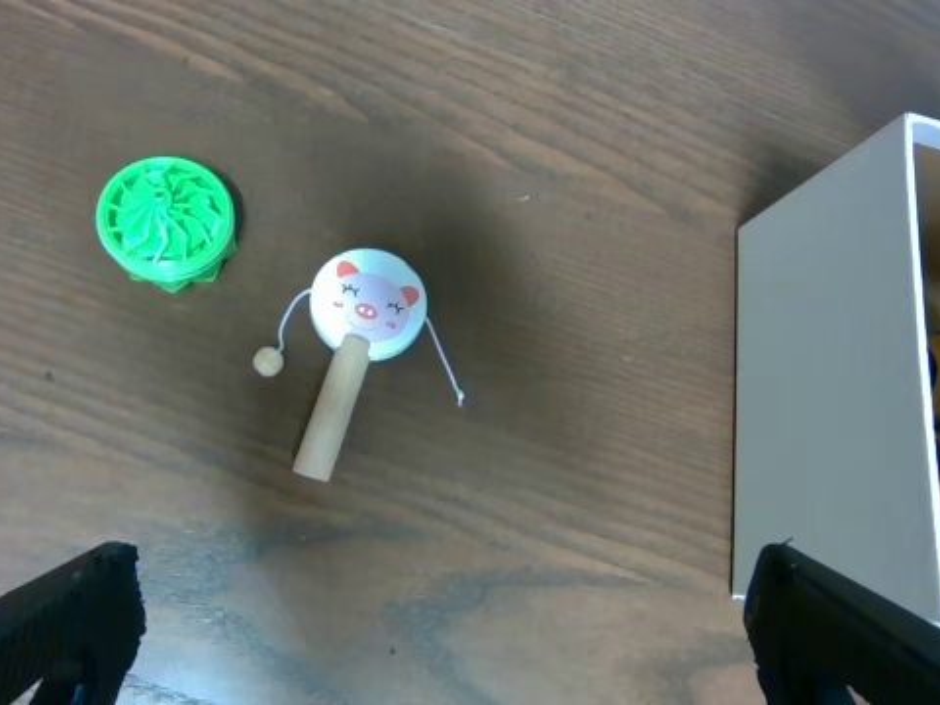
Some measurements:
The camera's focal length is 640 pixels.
The lateral offset of the pig-faced rattle drum from the gripper fingertips is 3 cm left.
The approach depth from the fingertips to the green round toy is about 18 cm.
With respect to the gripper tips, the lateral displacement of the green round toy is 11 cm left.
